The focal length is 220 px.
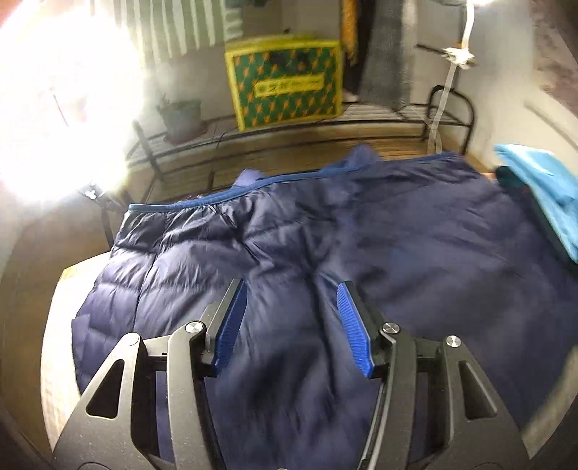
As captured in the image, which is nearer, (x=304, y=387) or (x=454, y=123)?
(x=304, y=387)

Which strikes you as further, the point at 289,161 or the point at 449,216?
the point at 289,161

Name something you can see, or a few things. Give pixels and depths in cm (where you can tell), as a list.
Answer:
- navy quilted jacket (325, 235): 20.0 cm
- light blue garment (538, 177)
- yellow-green box (285, 83): 55.2 cm
- plaid-covered table (54, 325)
- potted plant (181, 116): 60.6 cm

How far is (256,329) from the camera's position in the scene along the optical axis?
0.14m

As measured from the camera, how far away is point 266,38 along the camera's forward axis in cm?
51.2

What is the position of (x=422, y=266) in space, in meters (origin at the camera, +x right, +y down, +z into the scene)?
(0.117, 0.033, 0.173)

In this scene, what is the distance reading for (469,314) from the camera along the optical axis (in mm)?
134

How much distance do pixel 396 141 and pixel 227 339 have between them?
1246 millimetres

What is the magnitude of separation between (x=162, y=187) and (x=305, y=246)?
882 millimetres

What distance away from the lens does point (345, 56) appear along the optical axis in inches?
20.83

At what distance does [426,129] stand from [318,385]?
1.38 metres

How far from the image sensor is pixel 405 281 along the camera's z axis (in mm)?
164

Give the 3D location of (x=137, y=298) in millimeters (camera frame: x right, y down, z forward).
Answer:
(-139, 62, 160)

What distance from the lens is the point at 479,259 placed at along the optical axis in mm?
166

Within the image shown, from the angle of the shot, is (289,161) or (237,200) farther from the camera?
(289,161)

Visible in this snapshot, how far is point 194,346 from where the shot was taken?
0.214 ft

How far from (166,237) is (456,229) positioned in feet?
1.02

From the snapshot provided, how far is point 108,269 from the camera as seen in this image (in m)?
0.19
